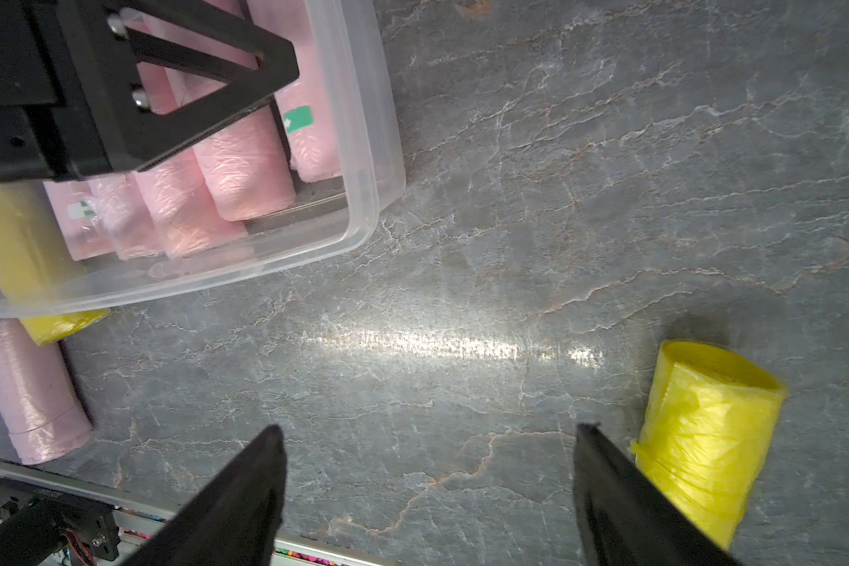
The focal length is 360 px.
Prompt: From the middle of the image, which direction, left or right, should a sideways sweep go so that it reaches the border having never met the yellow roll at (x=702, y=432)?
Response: left

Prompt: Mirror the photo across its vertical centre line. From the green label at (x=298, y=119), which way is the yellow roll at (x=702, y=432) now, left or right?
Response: left

